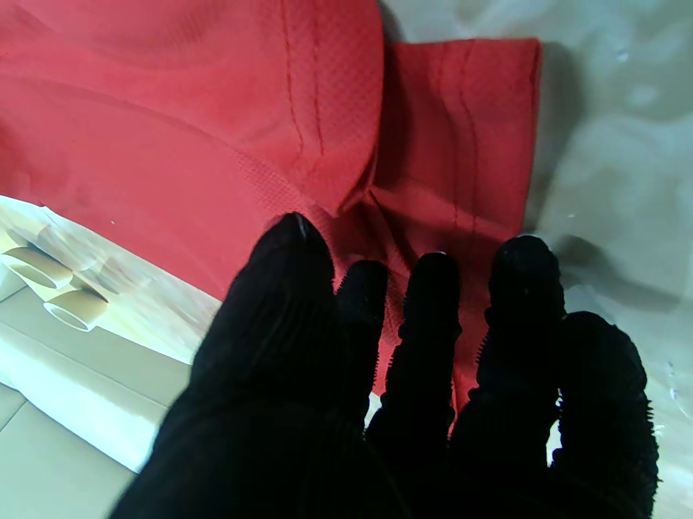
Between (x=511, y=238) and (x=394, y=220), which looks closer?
(x=511, y=238)

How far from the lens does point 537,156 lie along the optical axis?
3.70 inches

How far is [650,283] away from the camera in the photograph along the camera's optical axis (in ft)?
0.321

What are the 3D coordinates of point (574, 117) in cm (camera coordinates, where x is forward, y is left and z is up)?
(8.4, -5.0, 3.1)

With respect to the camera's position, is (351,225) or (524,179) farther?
(351,225)

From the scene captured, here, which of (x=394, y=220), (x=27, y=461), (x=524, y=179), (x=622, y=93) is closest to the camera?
(x=622, y=93)

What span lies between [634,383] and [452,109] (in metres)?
0.080

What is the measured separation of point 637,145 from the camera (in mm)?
80

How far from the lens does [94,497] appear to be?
0.510 metres

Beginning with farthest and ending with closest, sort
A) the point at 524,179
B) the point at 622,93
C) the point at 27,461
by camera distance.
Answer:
1. the point at 27,461
2. the point at 524,179
3. the point at 622,93

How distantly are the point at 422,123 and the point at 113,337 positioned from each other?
72.3cm

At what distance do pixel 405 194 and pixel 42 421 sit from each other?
71.1cm

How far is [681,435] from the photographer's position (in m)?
0.126

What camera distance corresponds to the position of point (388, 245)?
145 mm

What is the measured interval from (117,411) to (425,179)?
2.025ft

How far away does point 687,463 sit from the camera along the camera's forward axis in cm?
13.3

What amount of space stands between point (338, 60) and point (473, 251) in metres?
0.069

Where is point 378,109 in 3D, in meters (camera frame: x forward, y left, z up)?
(0.106, -0.009, 0.040)

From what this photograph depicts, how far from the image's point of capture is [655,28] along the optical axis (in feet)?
0.219

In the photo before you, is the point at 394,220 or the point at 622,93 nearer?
the point at 622,93

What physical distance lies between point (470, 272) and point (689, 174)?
65 mm

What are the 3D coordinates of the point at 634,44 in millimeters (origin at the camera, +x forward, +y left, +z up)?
(70, -53, 40)

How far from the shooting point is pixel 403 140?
11.3 cm
